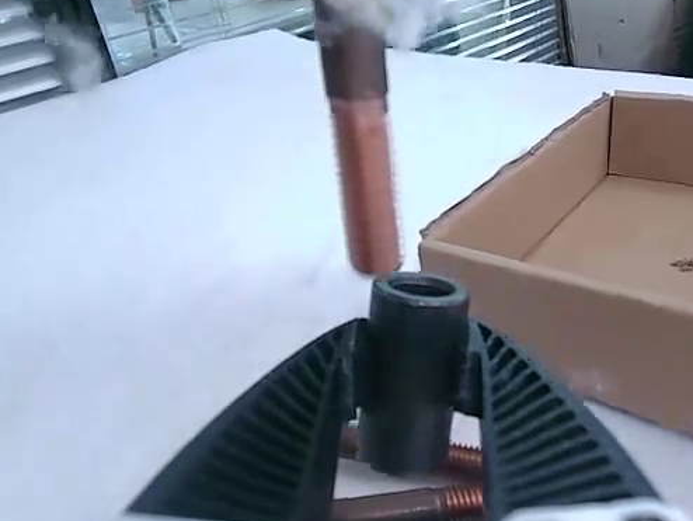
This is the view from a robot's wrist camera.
Operator: Tell me the actual length of the dark sleeve. No need to be exact. Use a full sentence.
Robot: The maximum extent of the dark sleeve is roughly 4 centimetres.
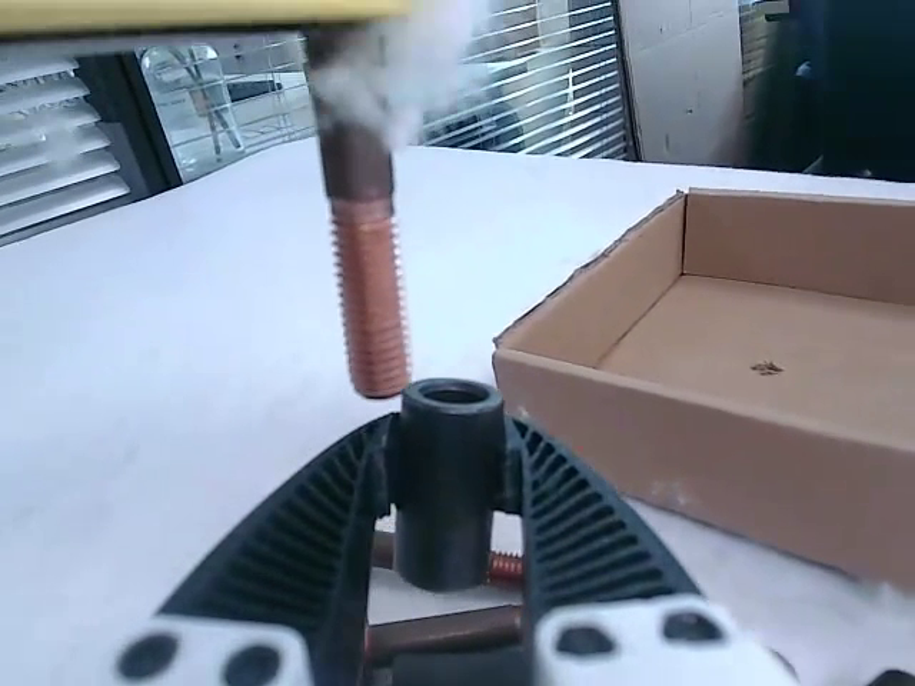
Operator: Tell me the actual length of the black sleeve. No need to be exact. Use a full sentence.
Robot: The maximum extent of the black sleeve is roughly 4 centimetres.
